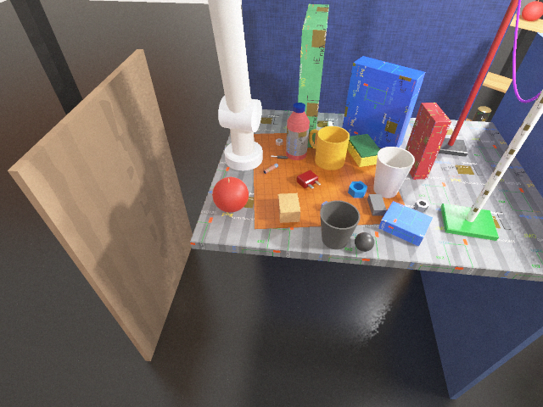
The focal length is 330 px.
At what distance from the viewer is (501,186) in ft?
2.73

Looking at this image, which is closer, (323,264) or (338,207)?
(338,207)

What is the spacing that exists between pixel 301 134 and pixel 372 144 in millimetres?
202

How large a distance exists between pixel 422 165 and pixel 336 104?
557mm

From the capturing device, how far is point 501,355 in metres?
0.91

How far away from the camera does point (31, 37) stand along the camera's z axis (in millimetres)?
1885

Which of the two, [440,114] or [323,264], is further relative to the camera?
[323,264]

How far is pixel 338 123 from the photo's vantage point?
104.3 centimetres

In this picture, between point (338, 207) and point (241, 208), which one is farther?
point (241, 208)

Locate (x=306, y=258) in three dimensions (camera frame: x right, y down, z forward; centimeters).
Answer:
(7.5, 11.6, 70.7)

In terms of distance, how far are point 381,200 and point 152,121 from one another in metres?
0.79

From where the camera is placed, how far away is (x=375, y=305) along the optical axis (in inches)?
56.16

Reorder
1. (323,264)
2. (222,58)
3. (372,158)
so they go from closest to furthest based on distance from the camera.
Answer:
1. (222,58)
2. (372,158)
3. (323,264)

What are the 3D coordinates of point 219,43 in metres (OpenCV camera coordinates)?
(-0.102, -0.312, 0.649)

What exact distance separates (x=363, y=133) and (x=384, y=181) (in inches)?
9.51

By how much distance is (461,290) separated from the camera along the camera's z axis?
1.15 m

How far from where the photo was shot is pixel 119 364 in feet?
4.13

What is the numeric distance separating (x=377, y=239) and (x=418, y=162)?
246 mm

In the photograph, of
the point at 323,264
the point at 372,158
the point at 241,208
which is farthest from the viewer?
the point at 323,264

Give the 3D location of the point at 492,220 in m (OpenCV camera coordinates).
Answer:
(0.487, 0.036, 0.732)

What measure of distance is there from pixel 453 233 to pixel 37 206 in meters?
0.87

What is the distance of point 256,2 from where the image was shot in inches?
41.92

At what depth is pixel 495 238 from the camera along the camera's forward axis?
0.70 metres
